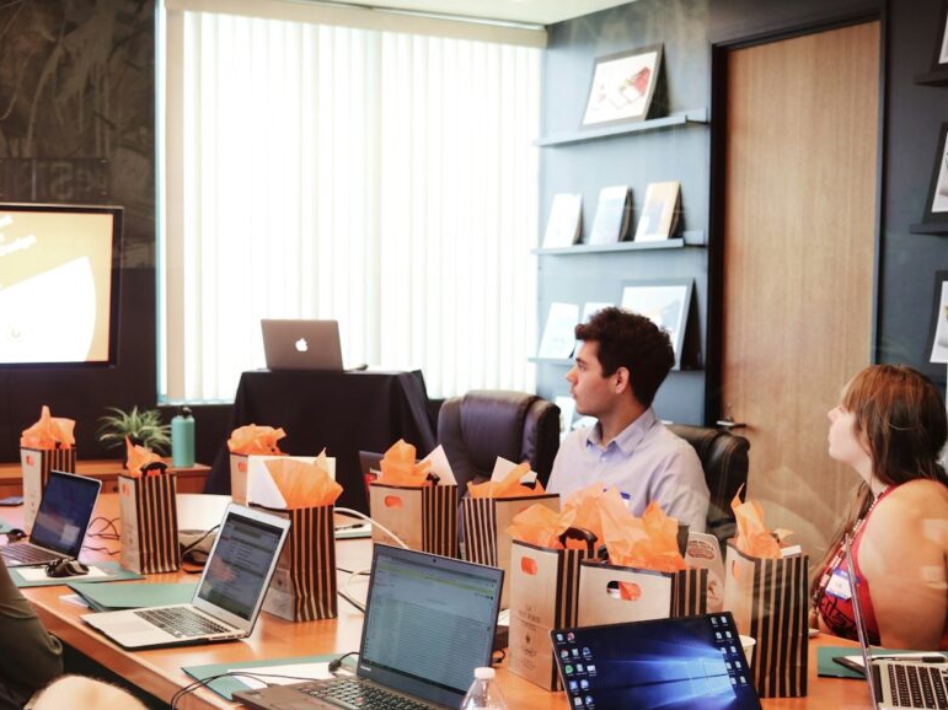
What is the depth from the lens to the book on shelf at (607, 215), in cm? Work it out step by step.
Edge pixels: (621, 185), (603, 245)
Physical size across the line of sight ≈ 20.1 cm
Size in pixels = √((621 − 603)² + (245 − 185)²) = 63 px
Focal length ≈ 1320 px
Distance from the camera = focal length × physical size / size in pixels = 1320 × 20.1 / 63 = 421.1 cm
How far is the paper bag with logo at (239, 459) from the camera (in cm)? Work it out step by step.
Edge pixels: (245, 425), (245, 502)
Physical size across the line of sight ≈ 20.9 cm
Size in pixels = 502 − 425 = 77 px
Distance from the camera = focal length × physical size / size in pixels = 1320 × 20.9 / 77 = 358.3 cm
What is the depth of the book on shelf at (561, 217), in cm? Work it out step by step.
Edge pixels: (570, 192), (559, 248)
Physical size across the line of sight ≈ 18.8 cm
Size in pixels = √((570 − 559)² + (248 − 192)²) = 57 px
Distance from the camera = focal length × physical size / size in pixels = 1320 × 18.8 / 57 = 435.4 cm
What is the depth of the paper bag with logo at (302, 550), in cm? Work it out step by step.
Edge pixels: (289, 456), (299, 622)
Physical size across the line of sight ≈ 32.3 cm
Size in pixels = √((299 − 289)² + (622 − 456)²) = 166 px
Distance from the camera = focal length × physical size / size in pixels = 1320 × 32.3 / 166 = 256.8 cm
